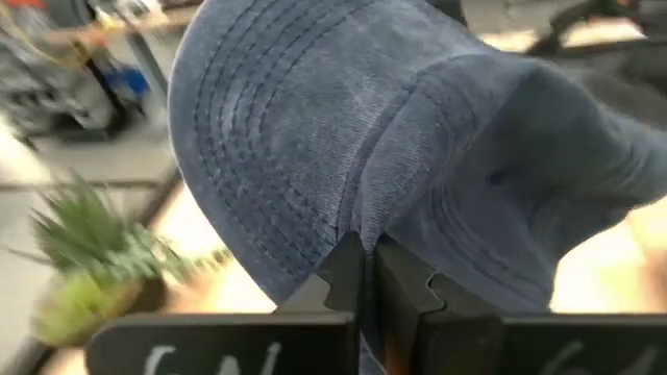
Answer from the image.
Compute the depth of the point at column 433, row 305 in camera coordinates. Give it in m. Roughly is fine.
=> 0.06 meters
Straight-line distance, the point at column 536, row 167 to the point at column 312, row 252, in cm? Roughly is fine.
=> 9 centimeters
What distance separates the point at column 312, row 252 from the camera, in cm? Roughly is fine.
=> 11 centimeters
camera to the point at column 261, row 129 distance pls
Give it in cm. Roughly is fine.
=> 12 centimeters
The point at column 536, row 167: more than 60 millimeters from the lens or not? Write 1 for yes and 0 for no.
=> 1
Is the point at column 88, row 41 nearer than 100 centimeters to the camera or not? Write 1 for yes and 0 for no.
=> 0
